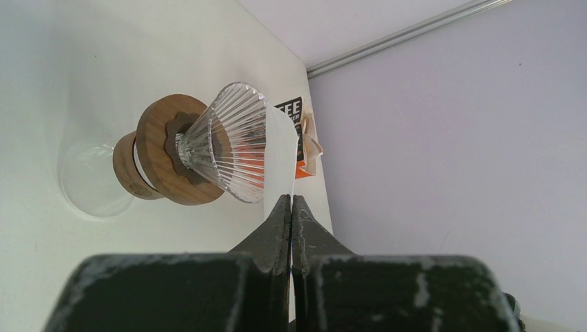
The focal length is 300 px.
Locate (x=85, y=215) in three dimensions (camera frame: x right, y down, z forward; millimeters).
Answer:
(-216, 50, 303)

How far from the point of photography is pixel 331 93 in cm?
98.4

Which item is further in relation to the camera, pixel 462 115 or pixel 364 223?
pixel 364 223

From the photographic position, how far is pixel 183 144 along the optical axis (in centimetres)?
24.0

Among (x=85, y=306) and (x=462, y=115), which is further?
(x=462, y=115)

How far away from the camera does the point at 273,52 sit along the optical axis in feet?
2.570

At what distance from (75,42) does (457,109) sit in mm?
834

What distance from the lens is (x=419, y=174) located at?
830mm

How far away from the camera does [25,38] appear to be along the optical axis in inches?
11.52

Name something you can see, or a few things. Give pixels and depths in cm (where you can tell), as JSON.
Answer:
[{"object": "dripper", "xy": [228, 142], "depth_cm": 28.2}, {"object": "sheet", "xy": [280, 155]}, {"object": "clear glass vessel", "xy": [86, 183]}]

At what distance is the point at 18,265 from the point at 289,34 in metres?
0.766

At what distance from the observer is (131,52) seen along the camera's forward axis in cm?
39.6

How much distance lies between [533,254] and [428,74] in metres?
0.528

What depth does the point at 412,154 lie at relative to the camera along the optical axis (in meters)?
0.845

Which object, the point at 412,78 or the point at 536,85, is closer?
the point at 536,85

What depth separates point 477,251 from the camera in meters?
0.745

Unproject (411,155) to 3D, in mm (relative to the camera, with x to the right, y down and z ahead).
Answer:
(332, -34, 847)

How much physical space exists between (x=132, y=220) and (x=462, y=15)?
92.8 cm
